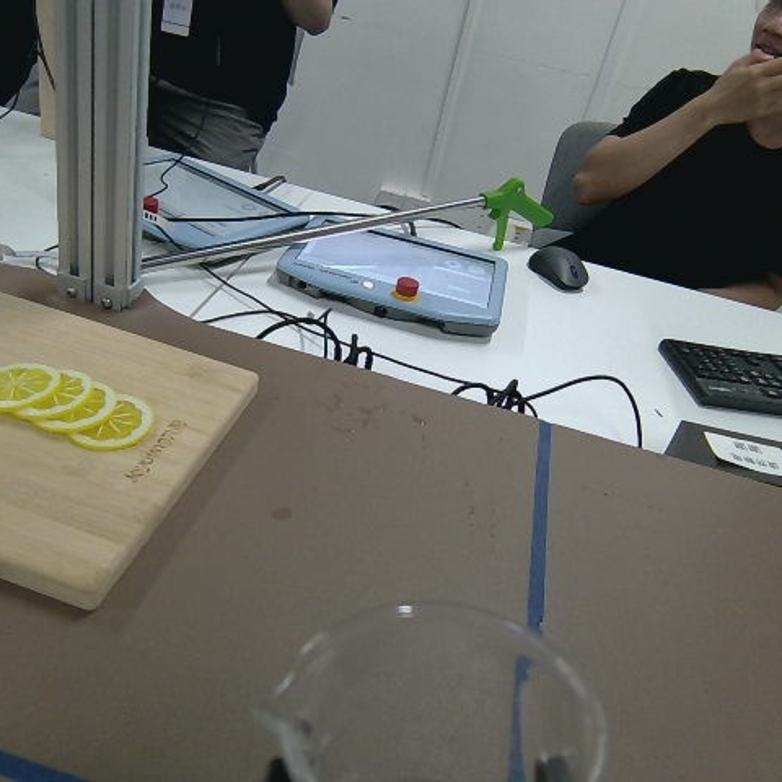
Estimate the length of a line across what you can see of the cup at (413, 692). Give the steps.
Physical span: about 17.1 cm
Opposite edges: (274, 692), (588, 692)
Span in pixels = 588 - 274 = 314 px
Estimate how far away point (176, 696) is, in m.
0.372
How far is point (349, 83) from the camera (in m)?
2.363
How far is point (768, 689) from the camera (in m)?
0.446
